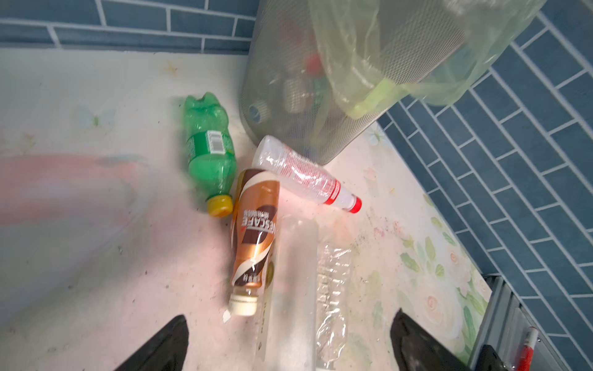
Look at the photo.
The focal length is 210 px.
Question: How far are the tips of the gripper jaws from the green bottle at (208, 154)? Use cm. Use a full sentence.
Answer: The distance separating the green bottle at (208, 154) from the fingertips is 21.5 cm.

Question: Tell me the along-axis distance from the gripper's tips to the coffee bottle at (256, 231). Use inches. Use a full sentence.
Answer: Projected onto the approach axis, the distance from the fingertips to the coffee bottle at (256, 231) comes to 5.7 in.

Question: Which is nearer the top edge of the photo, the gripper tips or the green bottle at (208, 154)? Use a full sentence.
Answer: The green bottle at (208, 154) is closer to the top edge than the gripper tips.

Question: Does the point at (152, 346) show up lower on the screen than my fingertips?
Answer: Yep.

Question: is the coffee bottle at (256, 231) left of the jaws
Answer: Yep

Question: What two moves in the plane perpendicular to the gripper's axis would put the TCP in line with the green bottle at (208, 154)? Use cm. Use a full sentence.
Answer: The alignment correction needed for the green bottle at (208, 154) in gripper coordinates is 9.5 cm to the left and 2.3 cm up.

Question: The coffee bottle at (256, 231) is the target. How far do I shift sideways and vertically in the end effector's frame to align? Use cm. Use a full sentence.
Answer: To line the gripper up with the coffee bottle at (256, 231) in its own frame, it should move 3.6 cm to the left and 5.2 cm down.

